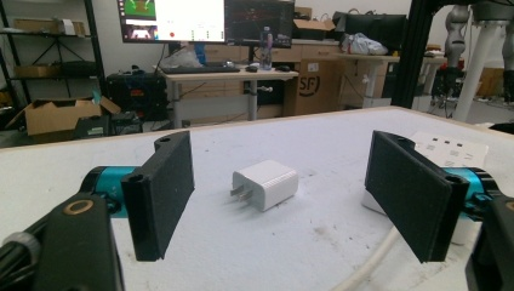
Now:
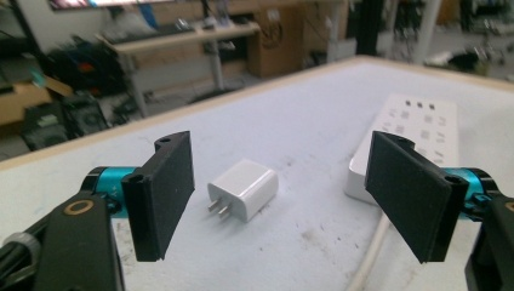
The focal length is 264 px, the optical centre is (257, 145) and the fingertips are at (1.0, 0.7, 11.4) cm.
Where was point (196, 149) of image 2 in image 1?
[226, 153]
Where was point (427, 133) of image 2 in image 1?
[451, 163]
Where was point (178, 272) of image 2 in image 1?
[195, 238]
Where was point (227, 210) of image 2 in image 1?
[247, 196]
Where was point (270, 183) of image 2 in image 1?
[292, 180]
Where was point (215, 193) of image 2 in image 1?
[238, 180]
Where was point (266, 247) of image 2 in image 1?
[278, 233]
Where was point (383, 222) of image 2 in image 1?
[394, 230]
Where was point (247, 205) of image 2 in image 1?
[266, 194]
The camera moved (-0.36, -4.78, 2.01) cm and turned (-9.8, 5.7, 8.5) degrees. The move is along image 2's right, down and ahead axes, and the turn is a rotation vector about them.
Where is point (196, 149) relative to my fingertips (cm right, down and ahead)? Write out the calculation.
In image 1: (226, 153)
Lens distortion: small
Without the rotation = (226, 153) rotated by (9.8, -5.7, -8.5) degrees = (197, 114)
Parallax in y = 114 - 149 = -35 px
Pixels from centre = 114 - 145 = -31 px
Depth = (focal length * move down - pixels from centre * move ahead) / parallax = (264 * (-4.78) - (-31) * 2.01) / (-35) = (-1261.92 - (-62.31)) / (-35) = -1199.61 / (-35) = 34.3 cm
Right of the camera = (x - centre x) * depth / focal length = (196 - 257) * 34.3 / 264 = -7.9 cm
Down from the camera = (y - centre y) * depth / focal length = (149 - 145) * 34.3 / 264 = 0.5 cm
Offset = (right, down, depth) - fingertips = (-7.9, 0.5, 34.3) - (1.0, 0.7, 11.4) = (-8.9, -0.2, 22.9) cm
Would closing now pinch that exact spot? no
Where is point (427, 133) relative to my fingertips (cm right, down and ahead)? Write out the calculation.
In image 1: (451, 163)
Lens distortion: small
Without the rotation = (451, 163) rotated by (9.8, -5.7, -8.5) degrees = (412, 93)
Parallax in y = 93 - 133 = -40 px
Pixels from centre = 93 - 145 = -52 px
Depth = (focal length * move down - pixels from centre * move ahead) / parallax = (264 * (-4.78) - (-52) * 2.01) / (-40) = (-1261.92 - (-104.52)) / (-40) = -1157.4 / (-40) = 28.9 cm
Right of the camera ~ 18.8 cm
Down from the camera ~ -1.3 cm
Offset = (right, down, depth) - fingertips = (18.8, -1.3, 28.9) - (1.0, 0.7, 11.4) = (17.8, -2.0, 17.5) cm
Would closing now pinch that exact spot? no
